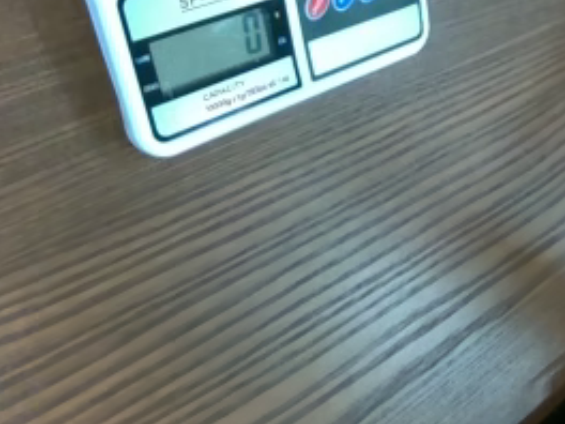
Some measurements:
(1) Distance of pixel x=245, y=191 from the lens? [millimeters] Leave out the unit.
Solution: 294
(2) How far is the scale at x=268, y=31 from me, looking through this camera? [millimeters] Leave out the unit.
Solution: 267
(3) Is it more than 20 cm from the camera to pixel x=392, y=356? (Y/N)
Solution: Y.
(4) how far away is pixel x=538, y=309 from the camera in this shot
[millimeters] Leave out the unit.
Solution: 417
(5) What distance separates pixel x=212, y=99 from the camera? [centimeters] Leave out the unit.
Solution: 26.1
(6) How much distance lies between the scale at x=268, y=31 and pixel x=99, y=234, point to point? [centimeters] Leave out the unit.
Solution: 10.0
